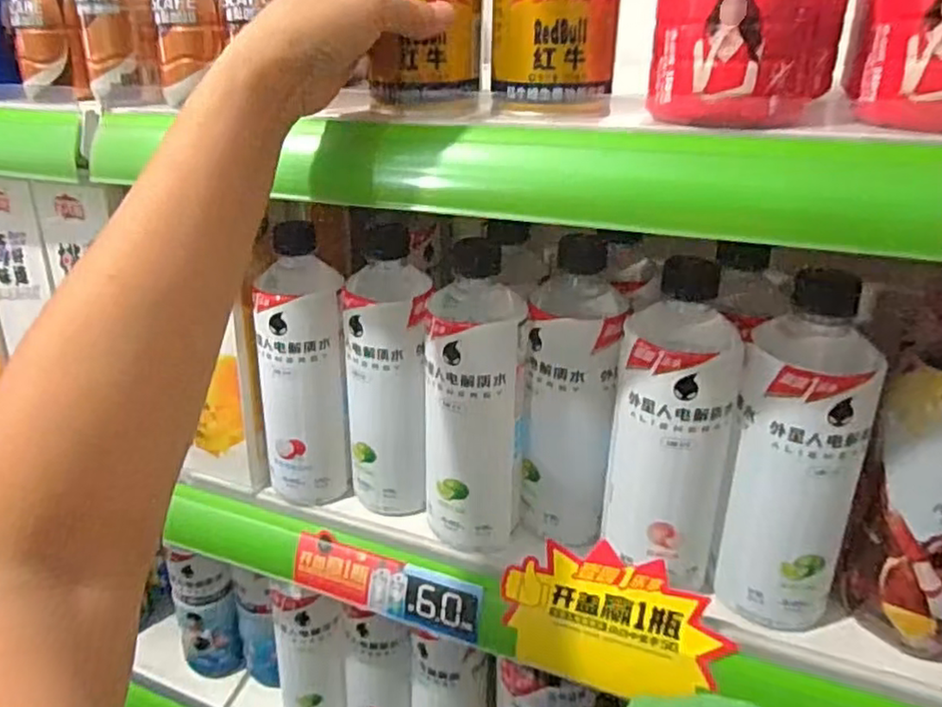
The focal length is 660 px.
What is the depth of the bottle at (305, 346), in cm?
49.1
